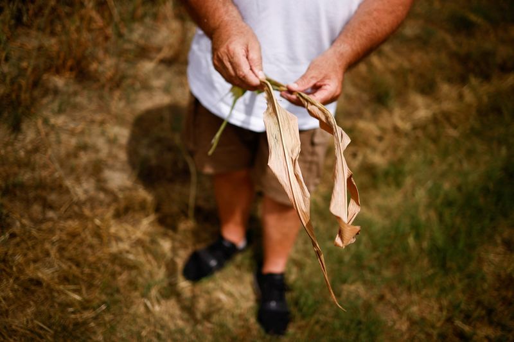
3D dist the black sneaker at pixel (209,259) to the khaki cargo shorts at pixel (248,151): 0.48 m
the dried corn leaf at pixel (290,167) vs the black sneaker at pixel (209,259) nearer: the dried corn leaf
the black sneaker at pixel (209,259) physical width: 0.09 m
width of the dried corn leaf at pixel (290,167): 0.06 m
